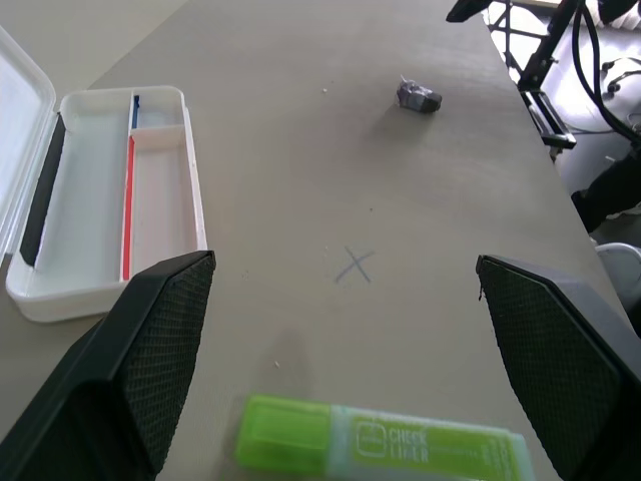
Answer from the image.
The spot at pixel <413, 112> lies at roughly 343 mm from the camera.
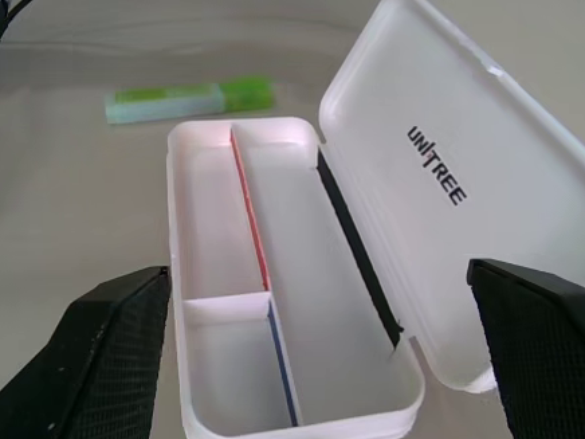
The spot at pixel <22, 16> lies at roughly 451 mm from the camera.
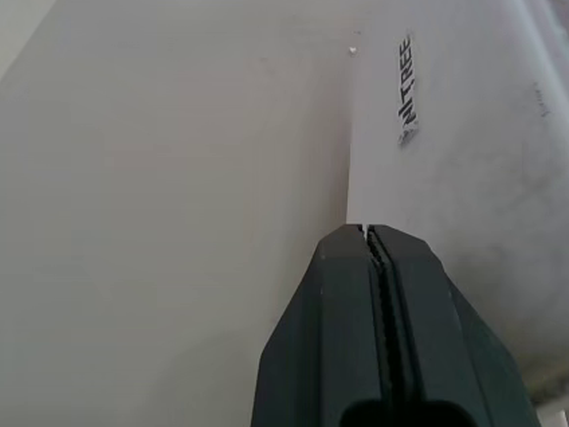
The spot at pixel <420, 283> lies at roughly 73 mm from the camera.
